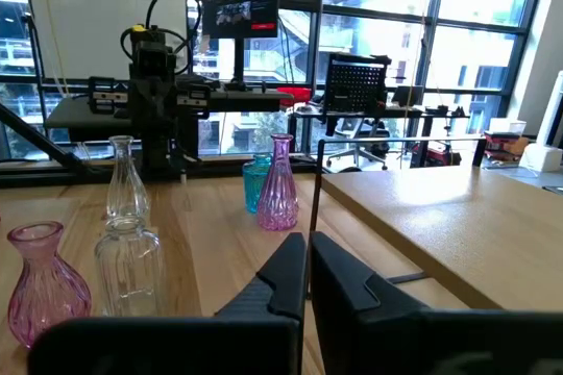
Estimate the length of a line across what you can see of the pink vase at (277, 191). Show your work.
True span ≈ 14.7 cm
Opposite edges: (277, 134), (277, 229)
Apparent span = 229 − 134 = 95 px
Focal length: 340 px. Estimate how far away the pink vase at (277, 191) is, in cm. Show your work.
Depth = focal length × true span ÷ apparent span = 340 × 14.7 ÷ 95 = 52.6 cm
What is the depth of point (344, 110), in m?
2.517
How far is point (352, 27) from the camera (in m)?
3.685
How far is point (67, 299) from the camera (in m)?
0.283
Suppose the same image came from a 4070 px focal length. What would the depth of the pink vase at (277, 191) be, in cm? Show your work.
Depth = focal length × true span ÷ apparent span = 4070 × 14.7 ÷ 95 = 629.8 cm
